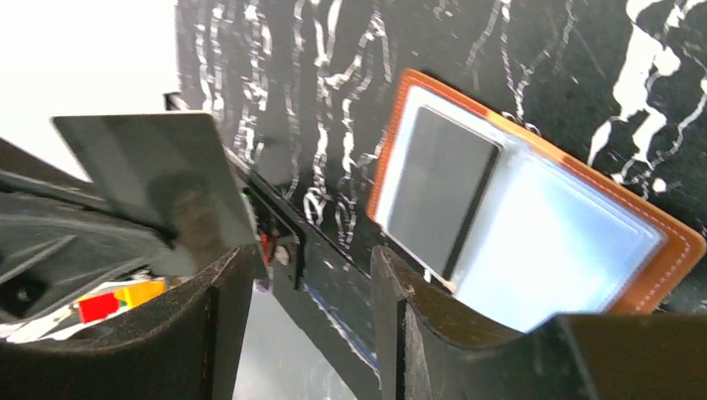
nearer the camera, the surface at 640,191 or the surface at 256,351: surface at 640,191
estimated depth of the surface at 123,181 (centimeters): 14
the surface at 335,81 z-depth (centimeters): 31
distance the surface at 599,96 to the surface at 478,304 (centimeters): 11
